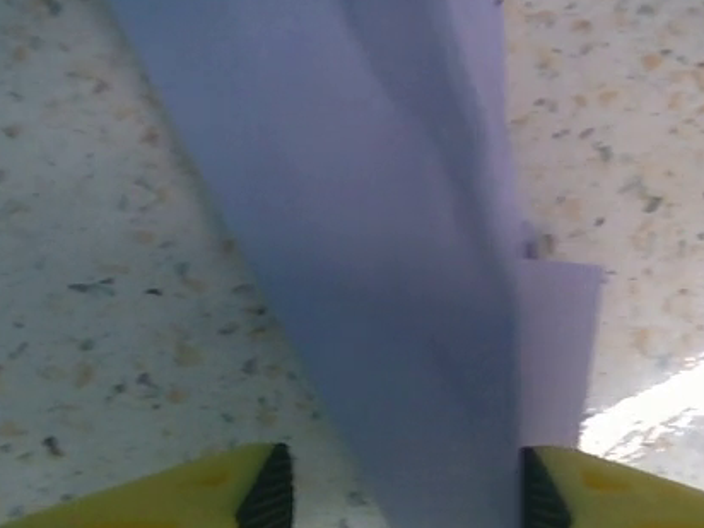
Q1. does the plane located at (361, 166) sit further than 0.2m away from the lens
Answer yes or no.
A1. no

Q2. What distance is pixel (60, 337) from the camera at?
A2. roughly 10.7cm

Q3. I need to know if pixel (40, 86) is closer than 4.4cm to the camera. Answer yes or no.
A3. no

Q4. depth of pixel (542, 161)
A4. roughly 10.5cm

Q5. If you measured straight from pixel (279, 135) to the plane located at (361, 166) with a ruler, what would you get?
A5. roughly 1.4cm

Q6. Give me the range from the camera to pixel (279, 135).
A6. roughly 10.3cm

